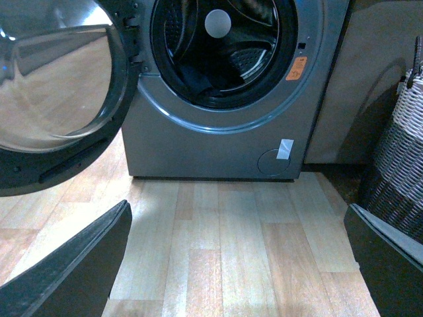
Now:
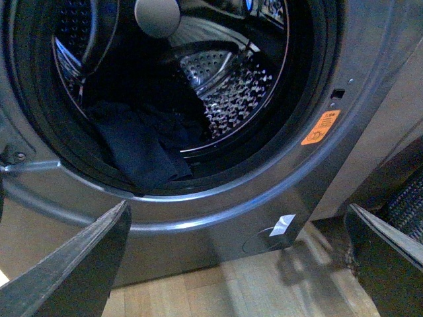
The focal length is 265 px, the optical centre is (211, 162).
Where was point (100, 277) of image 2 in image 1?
on the gripper
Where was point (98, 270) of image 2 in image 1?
on the gripper
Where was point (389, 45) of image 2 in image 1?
out of view
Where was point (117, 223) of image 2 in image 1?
on the gripper
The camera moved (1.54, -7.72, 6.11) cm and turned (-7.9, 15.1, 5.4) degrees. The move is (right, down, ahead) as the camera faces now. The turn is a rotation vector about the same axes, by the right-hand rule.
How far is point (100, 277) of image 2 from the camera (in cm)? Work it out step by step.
In image 1: it moves with the camera, so can't triangulate
Estimated depth ≈ 7.9 cm
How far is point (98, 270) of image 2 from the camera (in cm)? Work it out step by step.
In image 1: it moves with the camera, so can't triangulate
Estimated depth ≈ 7.7 cm
